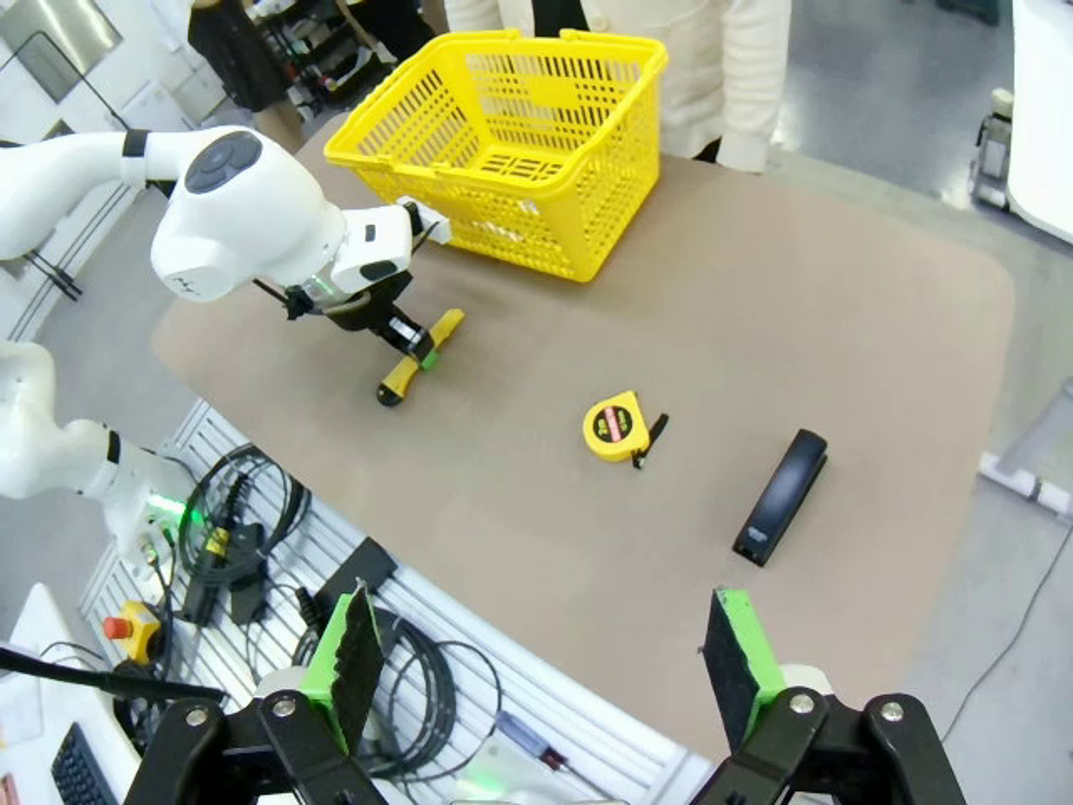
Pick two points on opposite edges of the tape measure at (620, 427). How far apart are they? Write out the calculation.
Actual size ≈ 6.4 cm
Edges: (603, 459), (637, 399)
Size in pixels = sqrt((637 - 603)^2 + (459 - 399)^2) = 69 px
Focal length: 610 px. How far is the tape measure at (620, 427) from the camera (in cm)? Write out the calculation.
Depth = focal length * actual size / size in pixels = 610 * 6.4 / 69 = 56.6 cm
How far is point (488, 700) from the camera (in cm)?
60.8
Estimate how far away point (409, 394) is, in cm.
75.1
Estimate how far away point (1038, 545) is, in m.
1.053
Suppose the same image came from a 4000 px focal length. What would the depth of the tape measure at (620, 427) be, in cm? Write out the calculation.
Depth = focal length * actual size / size in pixels = 4000 * 6.4 / 69 = 371.0 cm
